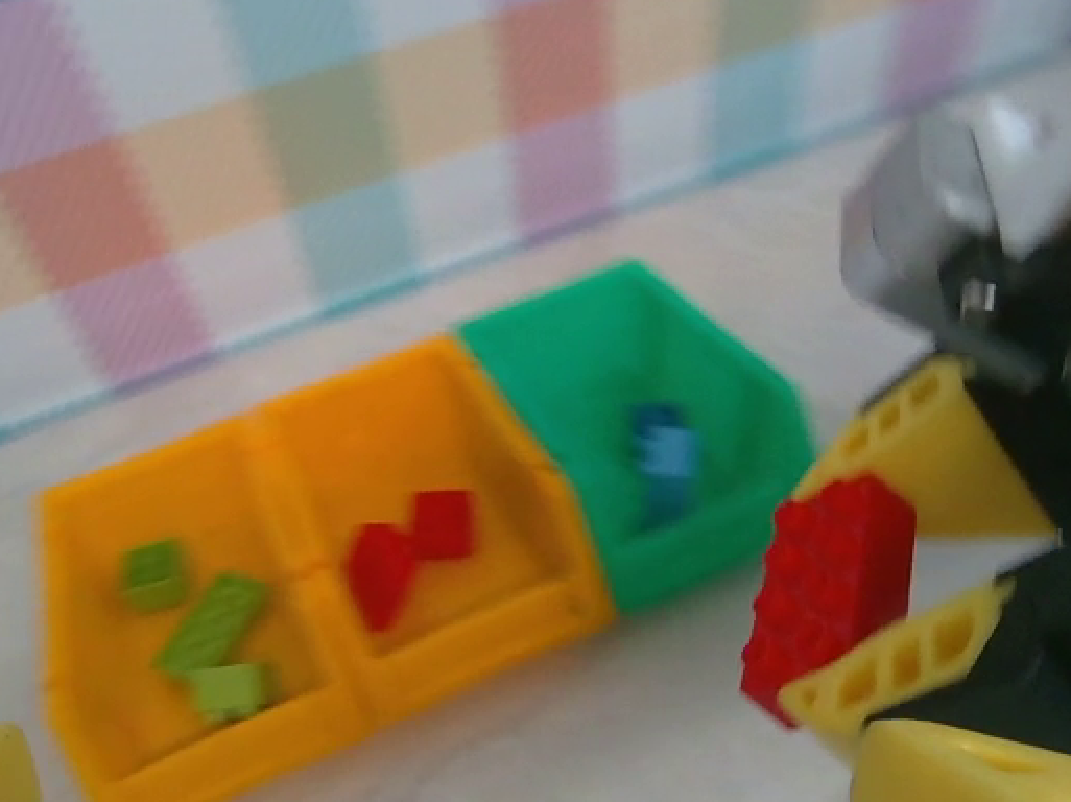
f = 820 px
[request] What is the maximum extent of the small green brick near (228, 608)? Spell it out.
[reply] Six centimetres
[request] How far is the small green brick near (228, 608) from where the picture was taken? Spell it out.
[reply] Forty-three centimetres
